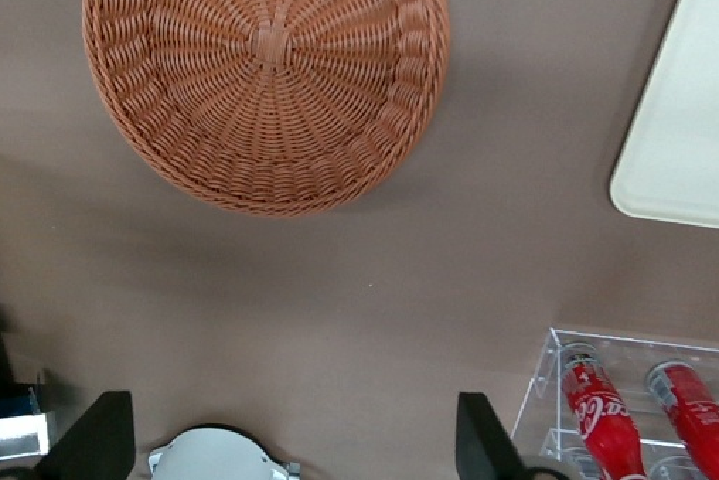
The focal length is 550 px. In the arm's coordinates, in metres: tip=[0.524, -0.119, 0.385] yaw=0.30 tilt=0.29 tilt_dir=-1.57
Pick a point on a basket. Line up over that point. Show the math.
Basket: at (266, 40)
Spot straight below the gripper: (359, 105)
Gap right in the image ≈ -0.081 m
Gap up in the image ≈ 0.057 m
Image right, in the arm's axes = (cos(yaw), sin(yaw)) = (cos(0.30), sin(0.30)) = (0.955, 0.296)
Image up, in the arm's axes = (-sin(yaw), cos(yaw)) = (-0.296, 0.955)
Move = gap right × image right + gap up × image up = -0.081 × (0.955, 0.296) + 0.057 × (-0.296, 0.955) = (-0.094, 0.030) m
New position = tip + move = (0.524, -0.119) + (-0.094, 0.030) = (0.430, -0.089) m
Distance to move = √((-0.094)² + 0.030²) = 0.099 m
Lined up before the move (within 0.02 m)? 0.099 ≥ 0.02, so no
